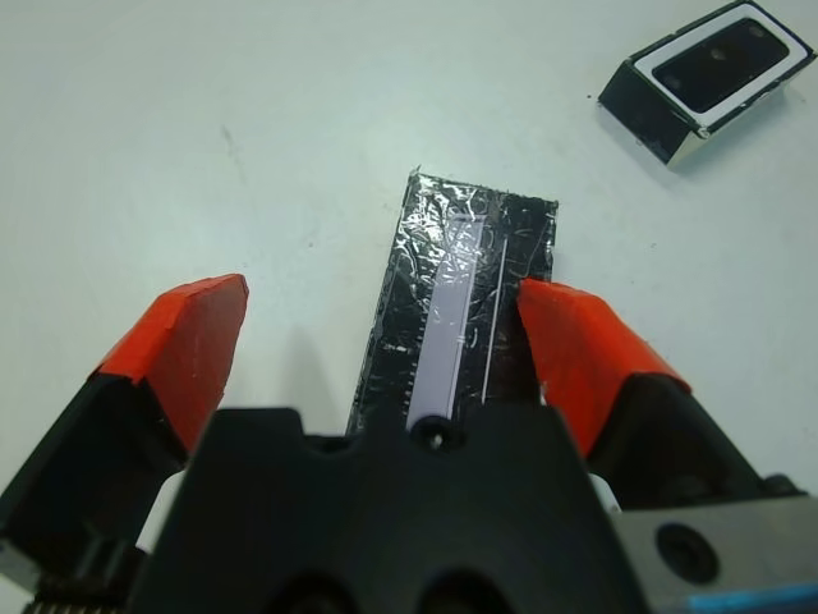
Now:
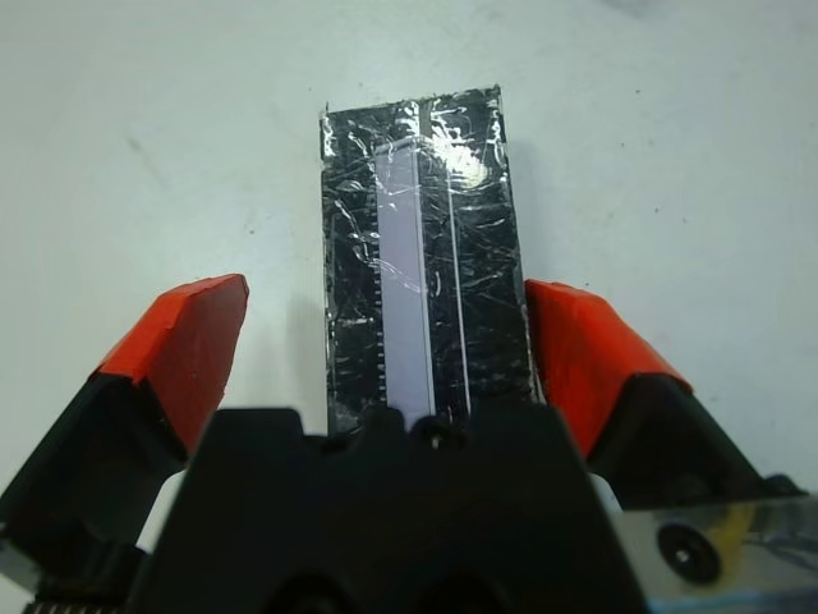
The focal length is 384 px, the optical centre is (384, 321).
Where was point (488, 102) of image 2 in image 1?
[547, 212]
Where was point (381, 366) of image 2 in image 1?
[408, 393]
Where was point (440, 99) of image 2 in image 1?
[510, 196]
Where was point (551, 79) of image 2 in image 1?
[589, 211]
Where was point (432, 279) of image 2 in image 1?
[470, 333]
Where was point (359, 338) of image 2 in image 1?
[395, 363]
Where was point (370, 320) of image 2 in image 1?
[408, 350]
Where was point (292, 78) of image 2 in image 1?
[383, 134]
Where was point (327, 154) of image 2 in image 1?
[409, 204]
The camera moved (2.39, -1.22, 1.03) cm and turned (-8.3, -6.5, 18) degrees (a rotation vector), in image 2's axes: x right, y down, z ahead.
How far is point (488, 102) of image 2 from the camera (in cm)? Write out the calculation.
Match in image 1: (547, 212)
Lens distortion: small
Corrected for the turn = (547, 212) rotated by (8.3, 6.5, -18) degrees = (556, 83)
Shift in x = 556 − 488 = 68 px
Pixels from centre = 556 − 384 = 172 px
Depth = (focal length × move right − pixels from centre × move ahead) / shift = (384 × 2.39 − 172 × 1.03) / 68 = (917.76 − 177.16) / 68 = 740.6 / 68 = 10.9 cm
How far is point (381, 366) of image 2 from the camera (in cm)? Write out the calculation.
Match in image 1: (408, 393)
Lens distortion: small
Corrected for the turn = (408, 393) rotated by (8.3, 6.5, -18) degrees = (463, 320)
Shift in x = 463 − 381 = 82 px
Pixels from centre = 463 − 384 = 79 px
Depth = (focal length × move right − pixels from centre × move ahead) / shift = (384 × 2.39 − 79 × 1.03) / 82 = (917.76 − 81.37) / 82 = 836.39 / 82 = 10.2 cm
